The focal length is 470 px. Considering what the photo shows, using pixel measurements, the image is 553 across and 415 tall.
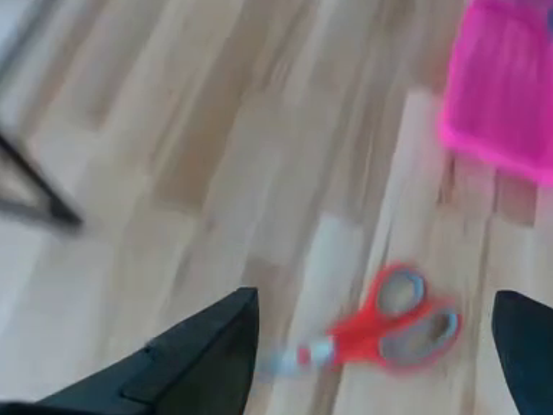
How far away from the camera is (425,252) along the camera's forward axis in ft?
1.187

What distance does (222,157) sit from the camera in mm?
384

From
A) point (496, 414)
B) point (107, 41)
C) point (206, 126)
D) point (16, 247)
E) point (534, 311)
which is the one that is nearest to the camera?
point (534, 311)

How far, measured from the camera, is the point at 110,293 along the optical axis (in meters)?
0.340

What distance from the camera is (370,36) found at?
44.2 cm

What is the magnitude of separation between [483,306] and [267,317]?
170 mm

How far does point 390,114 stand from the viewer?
41.0 cm

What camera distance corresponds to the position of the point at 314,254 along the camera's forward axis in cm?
35.7

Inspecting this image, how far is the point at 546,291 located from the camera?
1.163 feet

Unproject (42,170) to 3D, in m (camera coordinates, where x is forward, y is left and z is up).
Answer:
(0.371, 0.170, 0.026)

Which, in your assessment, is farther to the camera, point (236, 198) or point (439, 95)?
point (439, 95)

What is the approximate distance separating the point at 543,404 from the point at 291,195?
0.994 ft

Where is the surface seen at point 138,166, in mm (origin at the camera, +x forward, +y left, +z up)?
(377, 103, 31)

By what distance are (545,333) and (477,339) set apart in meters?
0.292

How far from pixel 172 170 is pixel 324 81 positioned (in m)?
0.155

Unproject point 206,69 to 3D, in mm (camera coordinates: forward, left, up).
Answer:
(416, 57, 117)

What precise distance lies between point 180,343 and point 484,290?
33.2 centimetres

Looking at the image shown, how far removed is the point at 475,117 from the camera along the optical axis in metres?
0.410

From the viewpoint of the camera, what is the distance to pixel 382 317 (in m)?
0.332

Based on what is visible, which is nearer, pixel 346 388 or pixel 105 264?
pixel 346 388

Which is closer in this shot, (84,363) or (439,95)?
(84,363)

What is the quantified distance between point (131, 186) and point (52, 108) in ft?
0.296

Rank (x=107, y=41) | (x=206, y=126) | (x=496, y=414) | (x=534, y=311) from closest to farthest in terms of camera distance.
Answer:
(x=534, y=311) → (x=496, y=414) → (x=206, y=126) → (x=107, y=41)
